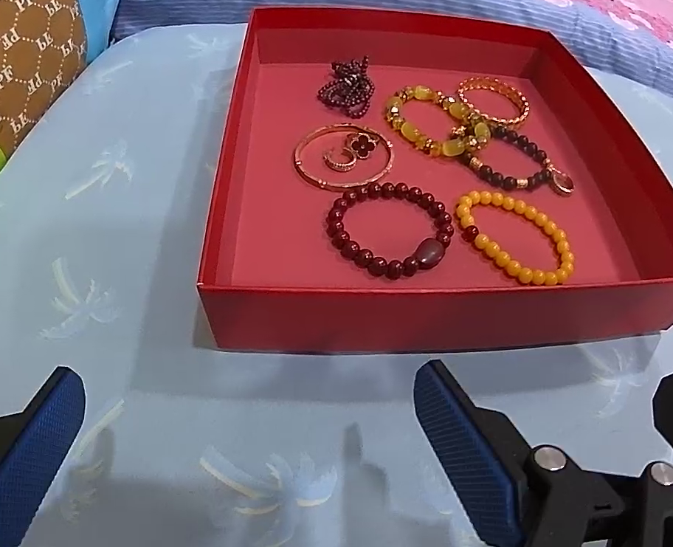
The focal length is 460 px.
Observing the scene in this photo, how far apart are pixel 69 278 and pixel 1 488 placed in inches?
6.60

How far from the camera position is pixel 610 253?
9.18 inches

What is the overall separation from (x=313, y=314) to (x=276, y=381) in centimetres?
4.1

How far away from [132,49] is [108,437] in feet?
1.066

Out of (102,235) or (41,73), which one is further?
(41,73)

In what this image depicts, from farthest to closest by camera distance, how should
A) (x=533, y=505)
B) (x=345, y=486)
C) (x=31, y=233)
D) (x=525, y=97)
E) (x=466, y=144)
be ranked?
(x=525, y=97)
(x=466, y=144)
(x=31, y=233)
(x=345, y=486)
(x=533, y=505)

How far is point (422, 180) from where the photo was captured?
0.836 feet

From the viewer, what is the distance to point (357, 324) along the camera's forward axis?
0.167 metres

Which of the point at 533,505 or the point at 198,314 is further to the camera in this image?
the point at 198,314

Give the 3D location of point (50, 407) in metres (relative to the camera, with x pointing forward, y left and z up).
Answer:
(0.077, 0.057, -0.029)

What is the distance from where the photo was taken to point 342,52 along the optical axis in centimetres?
31.4

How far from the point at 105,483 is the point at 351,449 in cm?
9.8

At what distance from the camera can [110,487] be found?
0.148 meters

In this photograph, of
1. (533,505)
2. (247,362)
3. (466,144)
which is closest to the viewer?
(533,505)

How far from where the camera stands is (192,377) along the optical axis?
0.179m

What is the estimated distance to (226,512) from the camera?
150mm

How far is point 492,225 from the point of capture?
0.238 metres

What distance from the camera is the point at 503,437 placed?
8.1cm

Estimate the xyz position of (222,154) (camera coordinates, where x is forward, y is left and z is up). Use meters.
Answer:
(0.186, 0.048, 0.051)

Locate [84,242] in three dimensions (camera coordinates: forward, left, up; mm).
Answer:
(211, 131, 15)

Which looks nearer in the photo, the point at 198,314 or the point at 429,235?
the point at 198,314

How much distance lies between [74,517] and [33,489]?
0.327 feet

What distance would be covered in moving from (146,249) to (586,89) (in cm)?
30.5
